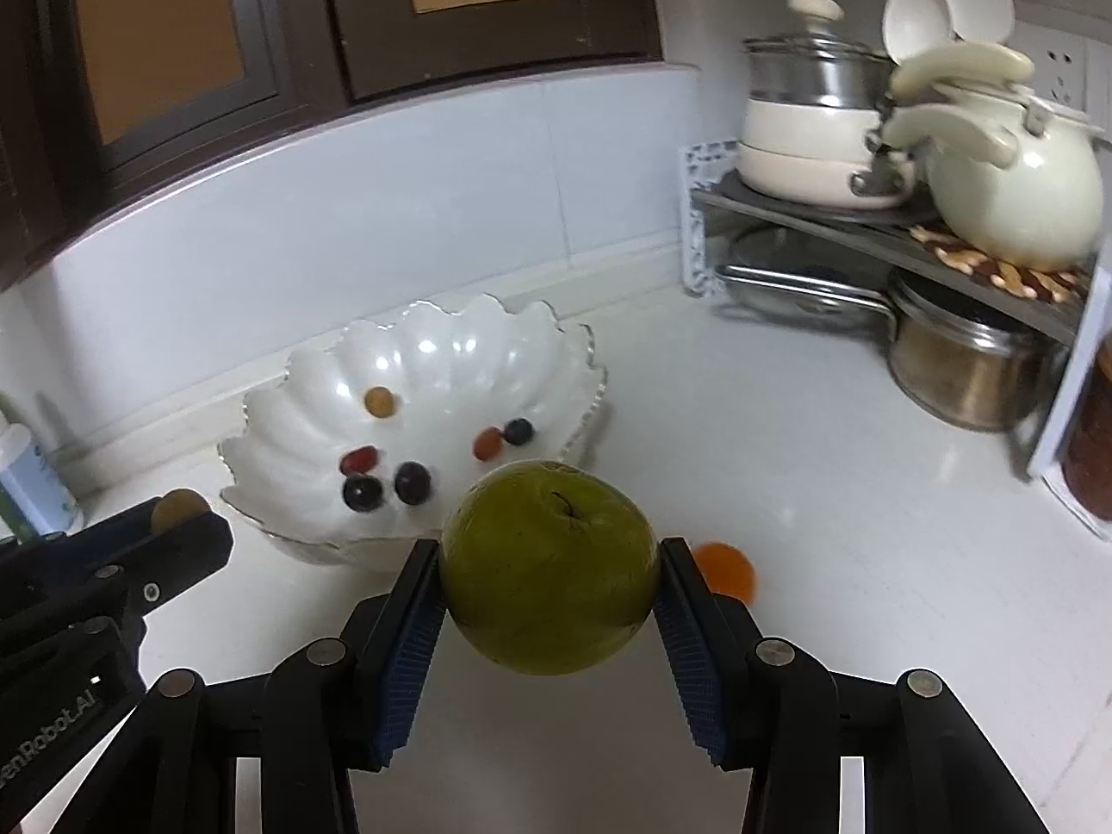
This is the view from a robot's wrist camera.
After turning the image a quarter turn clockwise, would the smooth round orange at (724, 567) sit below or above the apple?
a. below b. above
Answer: a.
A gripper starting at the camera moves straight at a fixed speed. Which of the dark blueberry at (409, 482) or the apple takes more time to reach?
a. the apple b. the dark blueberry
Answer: b.
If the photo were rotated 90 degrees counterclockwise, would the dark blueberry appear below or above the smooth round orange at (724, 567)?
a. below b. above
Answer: a.
